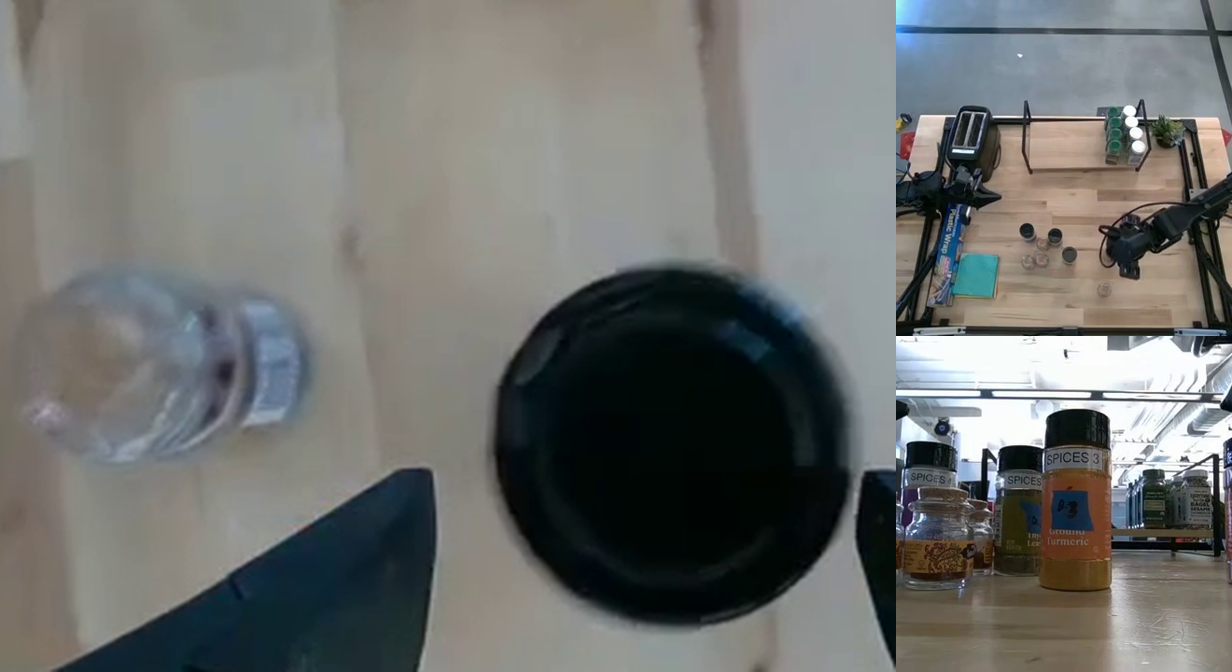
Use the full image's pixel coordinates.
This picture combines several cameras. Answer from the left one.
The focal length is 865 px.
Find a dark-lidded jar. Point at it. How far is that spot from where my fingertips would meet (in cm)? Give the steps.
Where the fingertips would meet: at (652, 505), depth ≈ 10.9 cm
Dark-lidded jar: at (672, 440), depth ≈ 10.3 cm
Ahead = object depth - fingertip depth = 10.3 - 10.9 = -0.6 cm
Right of the fingertips ≈ 0.2 cm
Down from the fingertips ≈ -0.9 cm
Total distance = √(ahead² + right² + down²) = √((-0.6)² + 0.2² + (-0.9)²) = 1.1 cm
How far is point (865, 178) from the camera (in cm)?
20.1
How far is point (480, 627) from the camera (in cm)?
21.1
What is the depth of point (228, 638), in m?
0.064
